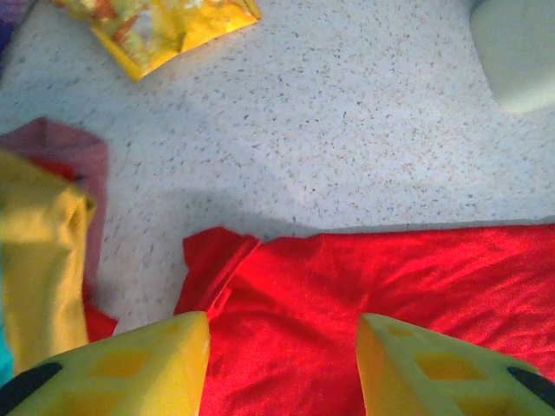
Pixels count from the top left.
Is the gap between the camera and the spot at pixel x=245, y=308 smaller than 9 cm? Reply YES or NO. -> NO
